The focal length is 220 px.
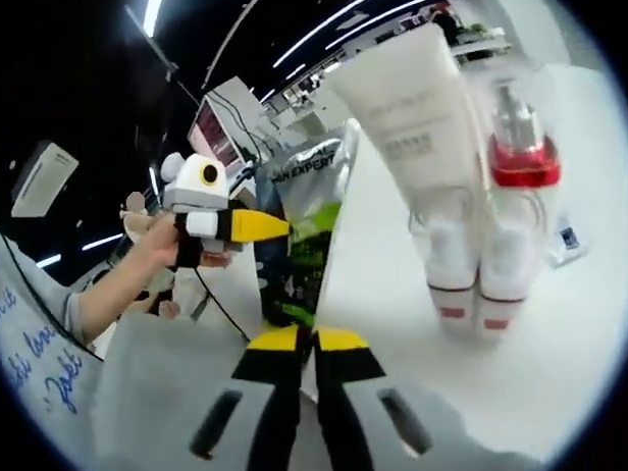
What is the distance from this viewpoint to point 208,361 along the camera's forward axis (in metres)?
0.208

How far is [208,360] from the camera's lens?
0.689 feet

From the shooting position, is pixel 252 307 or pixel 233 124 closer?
pixel 252 307

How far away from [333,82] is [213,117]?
563mm

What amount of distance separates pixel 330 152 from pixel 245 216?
83 millimetres

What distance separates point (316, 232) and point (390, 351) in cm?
12.0

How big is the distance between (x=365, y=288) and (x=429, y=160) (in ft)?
0.548

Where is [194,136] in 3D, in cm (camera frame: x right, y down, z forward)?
(-44.5, -36.9, 64.6)

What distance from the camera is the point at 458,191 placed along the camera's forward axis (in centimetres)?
7.5

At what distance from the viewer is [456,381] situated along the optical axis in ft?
0.336

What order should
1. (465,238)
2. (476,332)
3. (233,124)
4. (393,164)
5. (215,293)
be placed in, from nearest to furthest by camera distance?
(465,238)
(393,164)
(476,332)
(215,293)
(233,124)

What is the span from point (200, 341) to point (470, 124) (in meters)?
0.339

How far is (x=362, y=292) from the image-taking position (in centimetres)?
22.2

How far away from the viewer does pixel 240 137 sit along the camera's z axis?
12.639ft

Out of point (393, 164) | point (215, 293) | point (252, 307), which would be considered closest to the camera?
point (393, 164)

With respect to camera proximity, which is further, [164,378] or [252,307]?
[252,307]

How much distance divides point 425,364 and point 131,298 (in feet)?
1.074

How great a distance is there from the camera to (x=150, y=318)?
0.204 meters

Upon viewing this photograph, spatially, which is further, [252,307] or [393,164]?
[252,307]

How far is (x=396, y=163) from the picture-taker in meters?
0.094

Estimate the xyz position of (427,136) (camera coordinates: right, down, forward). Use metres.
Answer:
(0.048, -0.041, 0.074)

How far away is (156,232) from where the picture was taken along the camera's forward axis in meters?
0.197

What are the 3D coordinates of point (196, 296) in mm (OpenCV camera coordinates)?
(-738, 386, 1167)
